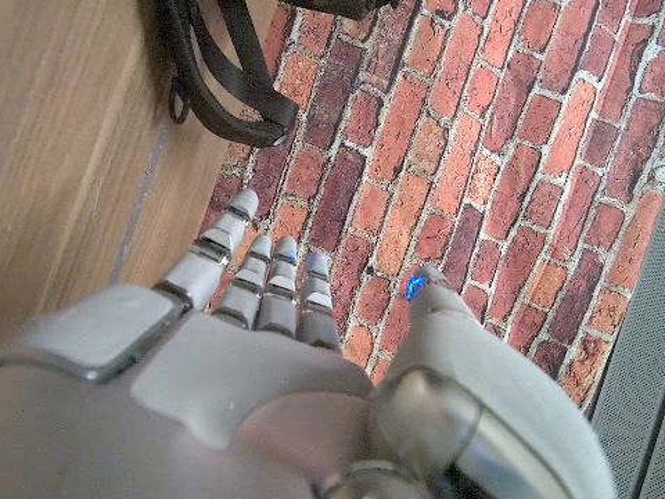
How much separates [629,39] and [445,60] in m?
0.40

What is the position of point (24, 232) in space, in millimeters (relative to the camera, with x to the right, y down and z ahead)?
(-178, -9, 163)

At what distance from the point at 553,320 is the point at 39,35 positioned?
0.85m

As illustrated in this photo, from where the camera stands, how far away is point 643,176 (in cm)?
68.1

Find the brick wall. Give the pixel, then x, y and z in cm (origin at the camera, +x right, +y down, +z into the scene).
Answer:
(453, 153), at (23.3, -17.2, 62.9)

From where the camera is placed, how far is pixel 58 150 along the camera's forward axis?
0.557ft

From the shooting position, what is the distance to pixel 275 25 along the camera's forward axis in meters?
0.56

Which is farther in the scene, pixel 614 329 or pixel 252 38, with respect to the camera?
pixel 614 329

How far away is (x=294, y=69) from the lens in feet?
1.87

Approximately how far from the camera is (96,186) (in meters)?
0.21

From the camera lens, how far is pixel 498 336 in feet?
2.23

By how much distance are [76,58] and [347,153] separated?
1.536 ft

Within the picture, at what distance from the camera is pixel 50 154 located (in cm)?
16.5

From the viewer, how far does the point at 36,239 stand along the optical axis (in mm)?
173

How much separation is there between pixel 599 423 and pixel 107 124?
173.2 cm

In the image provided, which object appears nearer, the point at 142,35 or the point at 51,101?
the point at 51,101

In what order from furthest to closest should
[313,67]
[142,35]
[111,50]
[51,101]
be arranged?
[313,67]
[142,35]
[111,50]
[51,101]

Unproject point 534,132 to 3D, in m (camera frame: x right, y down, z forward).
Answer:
(0.401, -0.216, 0.664)
